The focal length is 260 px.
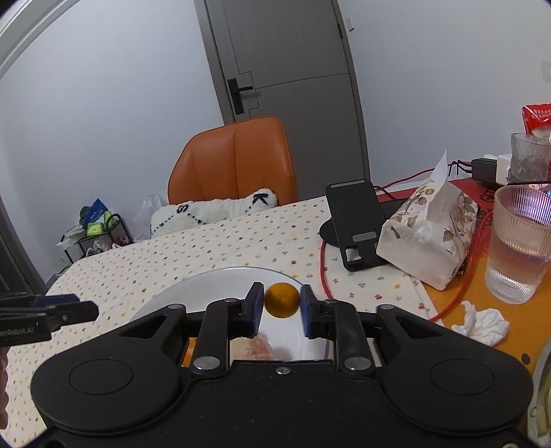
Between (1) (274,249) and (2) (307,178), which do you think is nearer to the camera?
(1) (274,249)

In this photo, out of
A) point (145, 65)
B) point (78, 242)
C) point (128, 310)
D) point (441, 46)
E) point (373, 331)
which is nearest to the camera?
point (373, 331)

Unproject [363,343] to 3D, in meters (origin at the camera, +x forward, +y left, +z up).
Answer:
(0.067, -0.023, -0.034)

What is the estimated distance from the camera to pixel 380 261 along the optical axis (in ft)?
0.942

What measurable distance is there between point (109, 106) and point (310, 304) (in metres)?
1.972

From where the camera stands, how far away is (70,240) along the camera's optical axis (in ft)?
5.043

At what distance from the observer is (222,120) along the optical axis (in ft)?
4.980

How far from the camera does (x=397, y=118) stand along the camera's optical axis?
43.14 inches

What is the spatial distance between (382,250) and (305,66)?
1522mm

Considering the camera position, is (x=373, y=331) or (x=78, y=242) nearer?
(x=373, y=331)

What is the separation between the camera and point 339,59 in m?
1.365

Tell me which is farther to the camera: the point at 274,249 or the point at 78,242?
the point at 78,242

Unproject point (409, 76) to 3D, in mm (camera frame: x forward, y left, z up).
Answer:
(856, -534, 640)

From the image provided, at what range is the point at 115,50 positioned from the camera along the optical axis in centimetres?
117.5

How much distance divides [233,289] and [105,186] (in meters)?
1.920

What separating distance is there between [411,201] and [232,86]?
1498 millimetres

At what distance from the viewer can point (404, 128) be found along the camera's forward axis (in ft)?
3.483

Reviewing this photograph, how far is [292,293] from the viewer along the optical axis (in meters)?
0.132

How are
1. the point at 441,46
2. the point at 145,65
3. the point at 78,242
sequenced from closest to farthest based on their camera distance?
the point at 441,46 → the point at 145,65 → the point at 78,242

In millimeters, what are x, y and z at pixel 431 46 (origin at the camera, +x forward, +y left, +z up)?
(626, -525, 643)

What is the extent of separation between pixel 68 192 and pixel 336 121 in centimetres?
220.2

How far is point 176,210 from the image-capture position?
772mm

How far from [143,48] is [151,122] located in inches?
21.82
